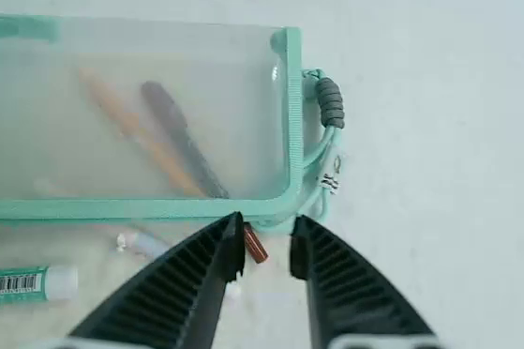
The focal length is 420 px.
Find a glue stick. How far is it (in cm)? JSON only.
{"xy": [45, 283], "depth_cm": 22.8}
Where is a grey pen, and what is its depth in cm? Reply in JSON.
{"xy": [166, 111], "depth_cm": 28.4}
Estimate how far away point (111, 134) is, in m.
0.274
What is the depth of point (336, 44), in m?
0.318
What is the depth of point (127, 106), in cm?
28.1
